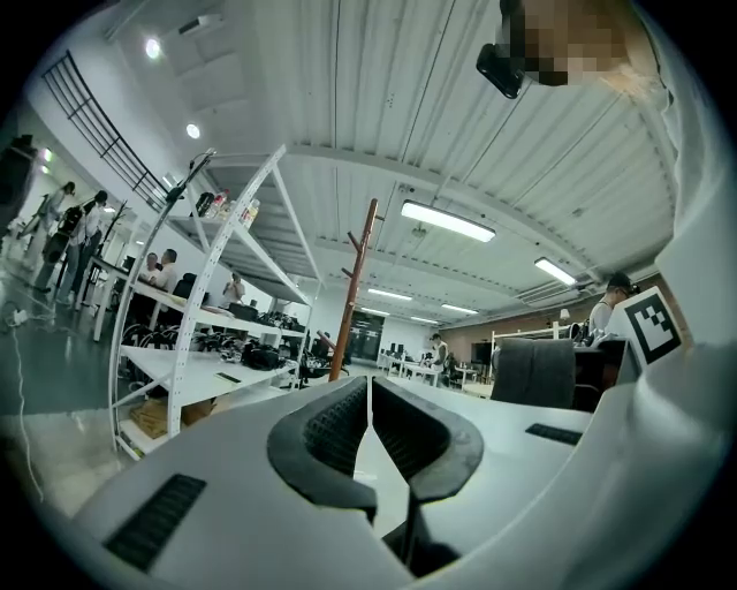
The distance from the camera to point (437,281) comes out to 4.2 metres.
From the lens, point (506,287) is about 3.7 metres away.
The estimated depth of point (469,234) from the camera is 1.9 metres.
The distance between the lens and point (372,154) is 1.6 metres.
The estimated depth of point (318,350) from the camera is 5.1 metres.
Relative to the camera, point (335,135) sits at a depth of 1.4 metres.
Looking through the camera, point (313,160) is about 1.5 metres away.
